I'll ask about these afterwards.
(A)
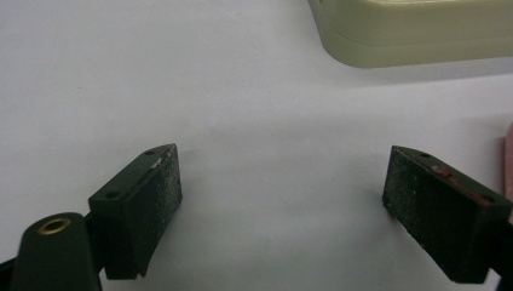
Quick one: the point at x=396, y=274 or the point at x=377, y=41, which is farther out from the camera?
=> the point at x=377, y=41
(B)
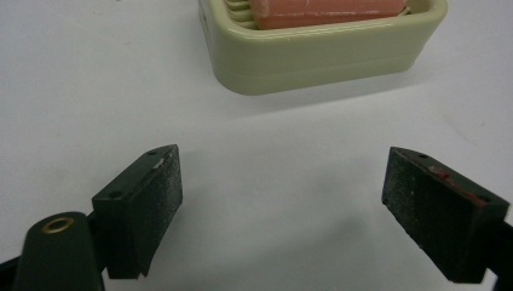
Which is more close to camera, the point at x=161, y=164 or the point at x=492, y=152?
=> the point at x=161, y=164
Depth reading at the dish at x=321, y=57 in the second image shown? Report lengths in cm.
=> 12.6 centimetres
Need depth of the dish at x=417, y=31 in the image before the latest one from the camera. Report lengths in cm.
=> 11.7 centimetres
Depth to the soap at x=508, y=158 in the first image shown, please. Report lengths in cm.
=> 10.7 centimetres
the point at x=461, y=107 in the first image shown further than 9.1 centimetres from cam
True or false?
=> true
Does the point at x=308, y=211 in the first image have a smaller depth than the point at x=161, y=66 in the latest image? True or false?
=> true
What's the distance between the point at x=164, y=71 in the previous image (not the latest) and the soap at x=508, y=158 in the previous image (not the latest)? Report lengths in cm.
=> 15.8 centimetres
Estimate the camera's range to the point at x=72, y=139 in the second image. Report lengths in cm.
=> 11.6 centimetres
